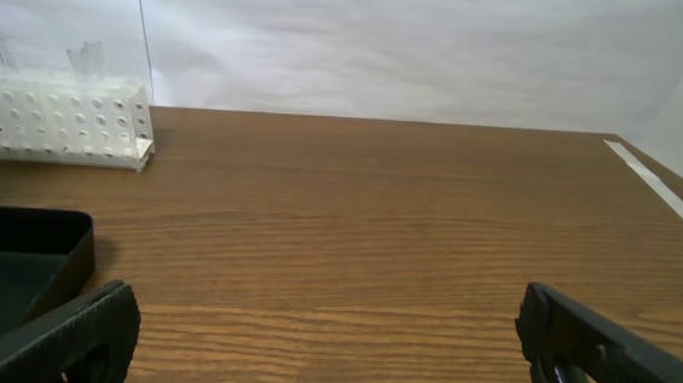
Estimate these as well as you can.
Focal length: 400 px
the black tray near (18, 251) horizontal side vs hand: left
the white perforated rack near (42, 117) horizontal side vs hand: left
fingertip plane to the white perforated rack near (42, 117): 32.2 cm
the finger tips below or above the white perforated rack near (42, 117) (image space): below
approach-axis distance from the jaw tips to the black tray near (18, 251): 19.0 cm
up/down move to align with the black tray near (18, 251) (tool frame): 13.7 cm down
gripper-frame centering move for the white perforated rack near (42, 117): 30.8 cm to the left; 6.2 cm down
